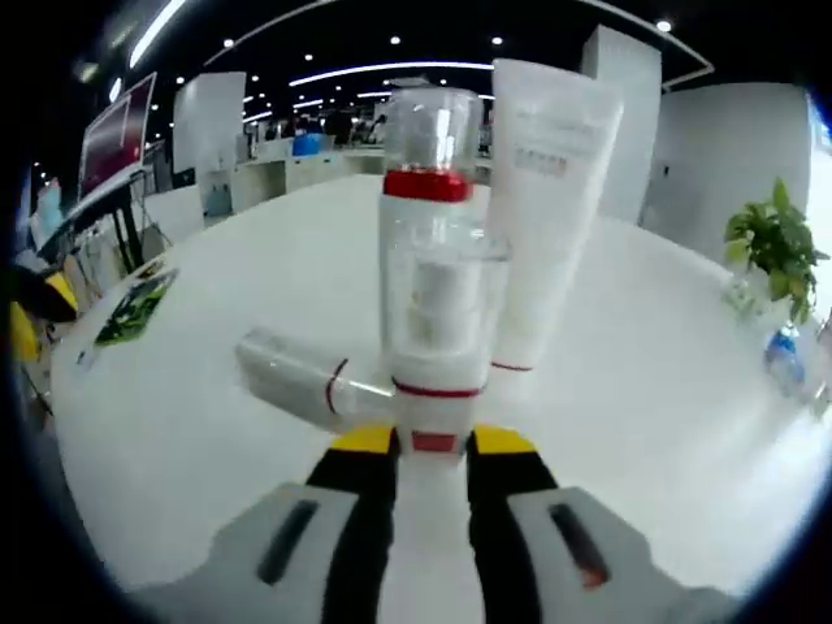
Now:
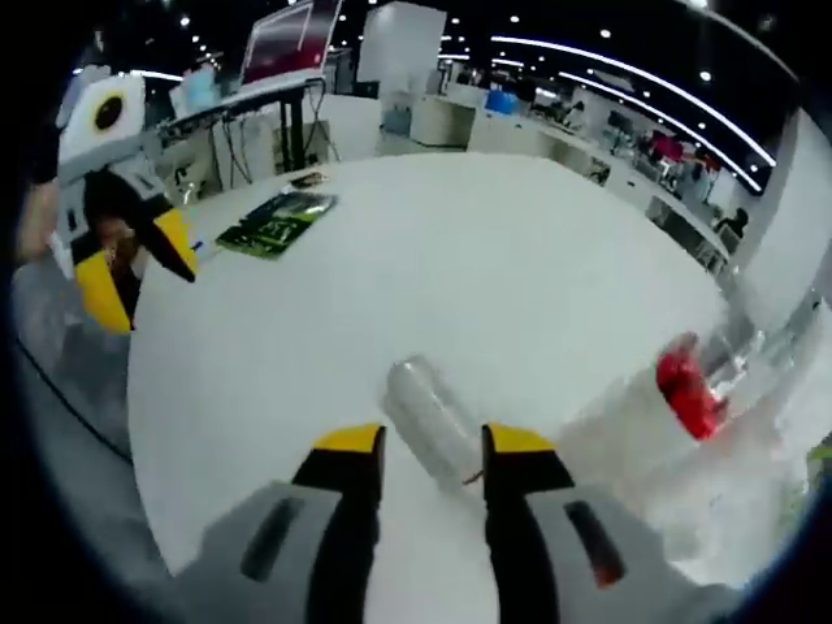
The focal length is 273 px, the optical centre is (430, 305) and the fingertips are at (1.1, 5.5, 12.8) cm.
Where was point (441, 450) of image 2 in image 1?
[293, 388]
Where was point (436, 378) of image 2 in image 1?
[269, 338]
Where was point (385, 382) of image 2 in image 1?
[236, 360]
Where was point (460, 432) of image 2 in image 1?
[296, 363]
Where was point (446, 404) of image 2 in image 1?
[281, 350]
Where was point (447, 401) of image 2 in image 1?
[282, 346]
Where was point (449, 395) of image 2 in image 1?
[282, 342]
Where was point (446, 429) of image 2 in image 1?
[288, 369]
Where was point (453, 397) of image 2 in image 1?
[286, 341]
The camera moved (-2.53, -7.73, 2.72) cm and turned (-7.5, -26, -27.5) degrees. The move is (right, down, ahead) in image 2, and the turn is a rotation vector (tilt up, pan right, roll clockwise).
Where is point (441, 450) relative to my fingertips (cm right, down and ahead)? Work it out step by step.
Match in image 1: (293, 388)
Lens distortion: too large to triangulate
Estimated depth ≈ 13.8 cm
Right of the camera ≈ 0.6 cm
Down from the camera ≈ 8.2 cm
From the fingertips = (right, down, depth) − fingertips = (0.6, 8.2, 13.8) − (1.1, 5.5, 12.8) = (-0.5, 2.7, 1.0) cm
If I closed now, would that point be between the fingertips? no
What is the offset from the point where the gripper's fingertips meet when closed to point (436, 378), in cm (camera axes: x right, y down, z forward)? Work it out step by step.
Match in image 1: (269, 338)
Lens distortion: large, but it has little effect on this depth
Corrected for the turn = (269, 338) rotated by (7.5, 26, 27.5) degrees = (414, 260)
Shift in y = 260 − 378 = -118 px
Pixels from centre = 260 − 305 = -45 px
Depth = (focal length × move down − pixels from centre × move ahead) / shift = (273 × (-7.73) − (-45) × 2.72) / (-118) = (-2110.29 − (-122.4)) / (-118) = -1987.89 / (-118) = 16.8 cm
Right of the camera ≈ 0.3 cm
Down from the camera ≈ 4.7 cm
From the fingertips = (right, down, depth) − fingertips = (0.3, 4.7, 16.8) − (1.1, 5.5, 12.8) = (-0.8, -0.8, 4.0) cm
If I closed now, would that point be between the fingertips? no
